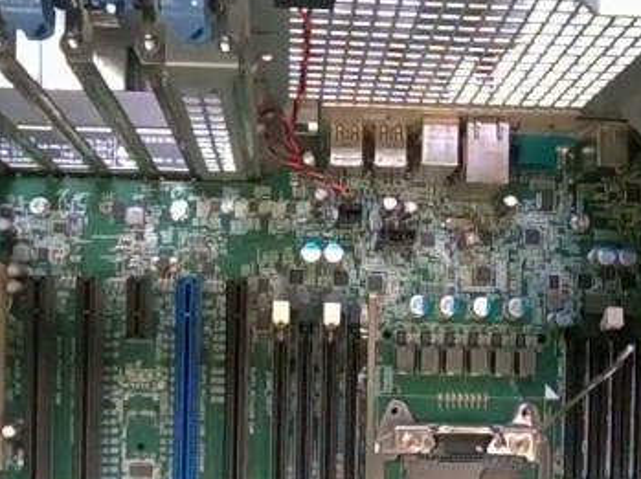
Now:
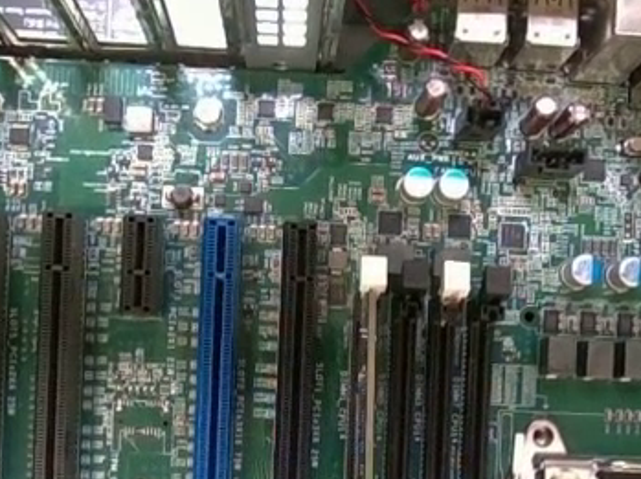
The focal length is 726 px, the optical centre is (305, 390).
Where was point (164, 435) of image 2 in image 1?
[155, 415]
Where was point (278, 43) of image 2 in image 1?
[219, 169]
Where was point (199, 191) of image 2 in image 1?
[174, 260]
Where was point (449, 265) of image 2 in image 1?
[327, 305]
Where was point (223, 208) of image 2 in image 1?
[189, 270]
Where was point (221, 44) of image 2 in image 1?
[184, 167]
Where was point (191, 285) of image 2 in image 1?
[170, 319]
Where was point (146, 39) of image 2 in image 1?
[137, 165]
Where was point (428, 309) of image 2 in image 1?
[321, 331]
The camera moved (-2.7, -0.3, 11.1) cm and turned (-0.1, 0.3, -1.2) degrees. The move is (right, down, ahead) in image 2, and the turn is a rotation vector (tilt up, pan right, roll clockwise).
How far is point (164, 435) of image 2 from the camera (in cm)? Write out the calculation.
Same point in image 1: (155, 415)
Lens distortion: small
Corrected for the turn = (155, 415) rotated by (0.1, -0.3, 1.2) degrees = (151, 411)
Shift in y = 411 − 435 = -24 px
Pixels from centre = 411 − 390 = 21 px
Depth = (focal length × move down − pixels from centre × move ahead) ÷ shift = (726 × (-0.3) − 21 × 11.1) ÷ (-24) = (-217.8 − 233.1) ÷ (-24) = -450.9 ÷ (-24) = 18.8 cm
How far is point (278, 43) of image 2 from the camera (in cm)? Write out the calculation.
Same point in image 1: (219, 169)
Lens distortion: small
Corrected for the turn = (219, 169) rotated by (0.1, -0.3, 1.2) degrees = (220, 166)
Shift in y = 166 − 43 = 123 px
Pixels from centre = 166 − 390 = -224 px
Depth = (focal length × move down − pixels from centre × move ahead) ÷ shift = (726 × (-0.3) − (-224) × 11.1) ÷ 123 = (-217.8 − (-2486.4)) ÷ 123 = 2268.6 ÷ 123 = 18.4 cm
